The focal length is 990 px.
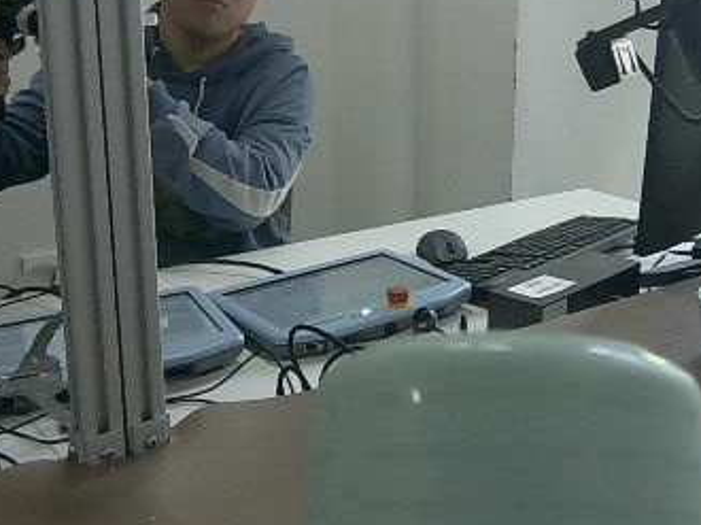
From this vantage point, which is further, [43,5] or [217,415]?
[217,415]

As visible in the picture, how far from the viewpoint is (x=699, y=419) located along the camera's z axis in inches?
4.52

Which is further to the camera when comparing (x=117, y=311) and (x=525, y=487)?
(x=117, y=311)

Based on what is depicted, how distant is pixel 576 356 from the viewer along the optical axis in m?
0.112

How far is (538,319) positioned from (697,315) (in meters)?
0.202

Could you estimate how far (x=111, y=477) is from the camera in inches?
28.48

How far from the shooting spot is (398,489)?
0.108 meters

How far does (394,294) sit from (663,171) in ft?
1.196

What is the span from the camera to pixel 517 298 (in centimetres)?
118.9

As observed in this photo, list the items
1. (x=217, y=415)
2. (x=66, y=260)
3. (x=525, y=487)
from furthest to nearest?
(x=217, y=415) > (x=66, y=260) > (x=525, y=487)

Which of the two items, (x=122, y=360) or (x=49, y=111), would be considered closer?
(x=49, y=111)

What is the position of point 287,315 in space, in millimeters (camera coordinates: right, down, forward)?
(-76, 65, 1234)

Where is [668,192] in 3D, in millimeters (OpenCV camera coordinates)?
(362, -80, 1102)

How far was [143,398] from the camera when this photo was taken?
73.9 centimetres

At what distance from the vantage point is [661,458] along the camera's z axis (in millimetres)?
109

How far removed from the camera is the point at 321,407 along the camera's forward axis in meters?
0.119

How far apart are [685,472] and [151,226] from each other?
626 mm

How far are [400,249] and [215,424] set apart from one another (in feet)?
2.661

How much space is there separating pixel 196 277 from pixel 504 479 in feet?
4.467

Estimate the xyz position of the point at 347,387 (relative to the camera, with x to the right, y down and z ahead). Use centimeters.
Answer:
(0.0, 1.5, 11.7)

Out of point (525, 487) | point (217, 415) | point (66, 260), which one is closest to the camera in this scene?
point (525, 487)

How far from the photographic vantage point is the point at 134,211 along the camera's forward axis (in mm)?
699
